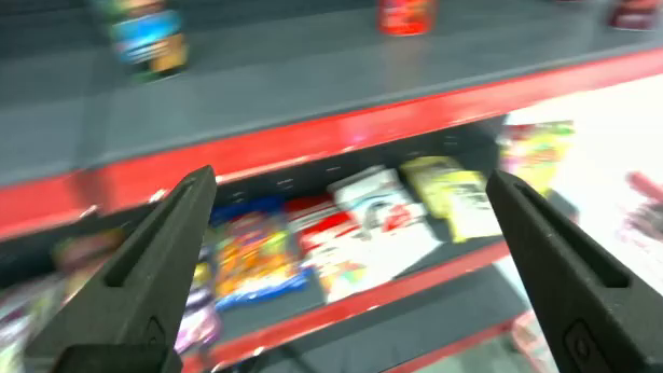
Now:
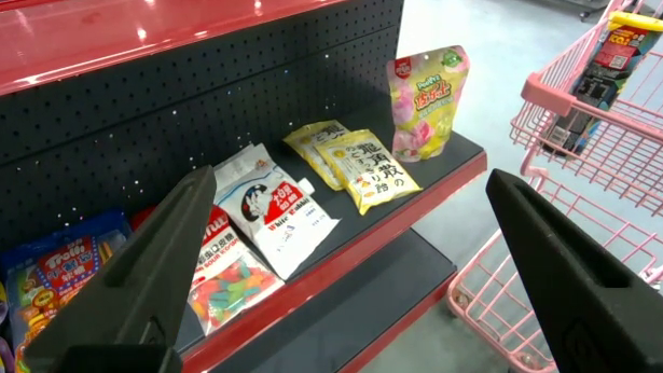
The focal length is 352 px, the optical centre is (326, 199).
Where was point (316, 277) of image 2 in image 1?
[412, 282]
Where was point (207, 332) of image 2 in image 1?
[327, 301]
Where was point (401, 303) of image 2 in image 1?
[468, 324]
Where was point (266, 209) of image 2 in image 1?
[383, 222]
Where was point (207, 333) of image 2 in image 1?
[327, 302]
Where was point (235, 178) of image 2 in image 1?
[363, 192]
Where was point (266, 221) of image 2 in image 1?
[383, 231]
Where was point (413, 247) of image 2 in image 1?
[489, 280]
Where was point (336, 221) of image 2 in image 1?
[437, 243]
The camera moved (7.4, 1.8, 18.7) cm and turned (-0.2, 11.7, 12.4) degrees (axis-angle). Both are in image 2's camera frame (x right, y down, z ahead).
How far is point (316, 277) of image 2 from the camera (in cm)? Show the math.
In image 1: (412, 282)
Lens distortion: small
Without the rotation = (412, 282) rotated by (0.2, -11.7, -12.4) degrees = (354, 266)
Parallax in x = 354 - 316 = 38 px
Pixels from centre = 354 - 326 = 28 px
Depth = (focal length × move right - pixels from centre × move ahead) / parallax = (352 × 7.4 - 28 × 18.7) / 38 = (2604.8 - 523.6) / 38 = 2081.2 / 38 = 54.8 cm
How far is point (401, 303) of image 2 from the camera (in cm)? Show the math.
In image 1: (468, 324)
Lens distortion: small
Without the rotation = (468, 324) rotated by (0.2, -11.7, -12.4) degrees = (411, 291)
Parallax in y = 291 - 303 = -12 px
Pixels from centre = 291 - 199 = 92 px
Depth = (focal length × move down - pixels from centre × move ahead) / parallax = (352 × 1.8 - 92 × 18.7) / (-12) = (633.6 - 1720.4) / (-12) = -1086.8 / (-12) = 90.6 cm
